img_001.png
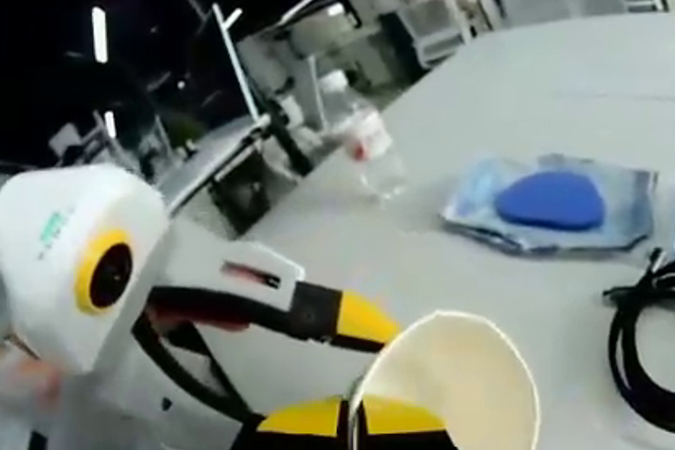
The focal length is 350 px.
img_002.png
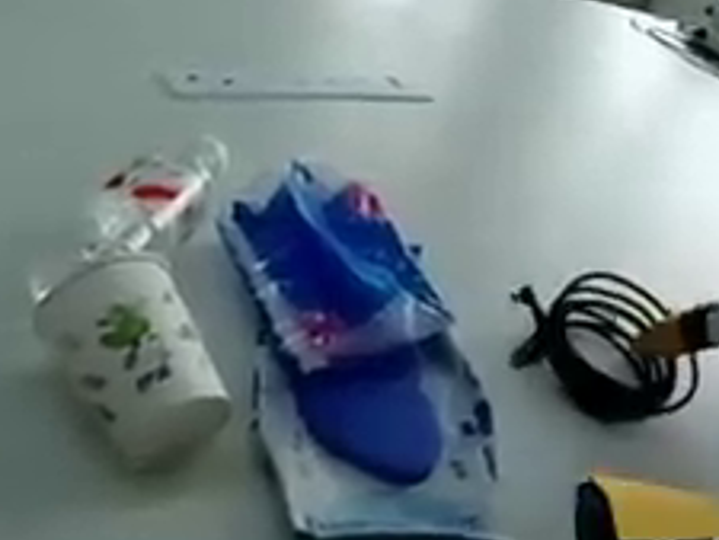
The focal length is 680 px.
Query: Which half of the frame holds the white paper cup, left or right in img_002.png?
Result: Left
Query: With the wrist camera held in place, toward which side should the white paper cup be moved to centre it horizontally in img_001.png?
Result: Left
